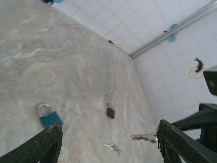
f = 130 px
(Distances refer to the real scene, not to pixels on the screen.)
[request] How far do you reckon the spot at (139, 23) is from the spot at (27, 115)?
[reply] 26.5 inches
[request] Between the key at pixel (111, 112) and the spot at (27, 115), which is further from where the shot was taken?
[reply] the key at pixel (111, 112)
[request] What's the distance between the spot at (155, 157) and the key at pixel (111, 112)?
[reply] 12.7 inches
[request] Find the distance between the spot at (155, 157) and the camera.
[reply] 22.5 inches
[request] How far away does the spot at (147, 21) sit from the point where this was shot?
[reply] 27.9 inches
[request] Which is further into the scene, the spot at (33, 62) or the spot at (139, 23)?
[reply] the spot at (139, 23)
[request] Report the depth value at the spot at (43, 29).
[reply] 15.4 inches
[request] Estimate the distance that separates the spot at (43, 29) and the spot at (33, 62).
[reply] 5.3 inches
